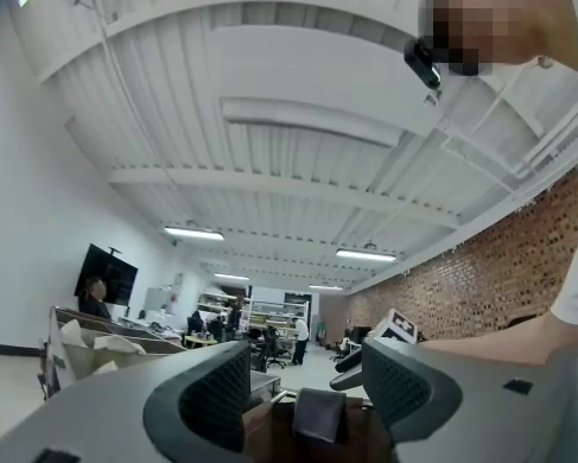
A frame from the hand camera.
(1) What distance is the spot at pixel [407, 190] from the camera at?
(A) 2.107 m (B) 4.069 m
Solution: A
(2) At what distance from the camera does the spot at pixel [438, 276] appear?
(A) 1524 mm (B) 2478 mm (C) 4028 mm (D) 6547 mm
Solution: B
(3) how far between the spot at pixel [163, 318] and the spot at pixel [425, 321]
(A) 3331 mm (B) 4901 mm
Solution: B
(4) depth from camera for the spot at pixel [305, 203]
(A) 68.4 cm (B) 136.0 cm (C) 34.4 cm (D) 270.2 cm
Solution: D
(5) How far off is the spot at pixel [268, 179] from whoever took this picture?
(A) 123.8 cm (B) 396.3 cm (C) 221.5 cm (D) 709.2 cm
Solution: C
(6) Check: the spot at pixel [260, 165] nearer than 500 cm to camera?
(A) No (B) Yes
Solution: B
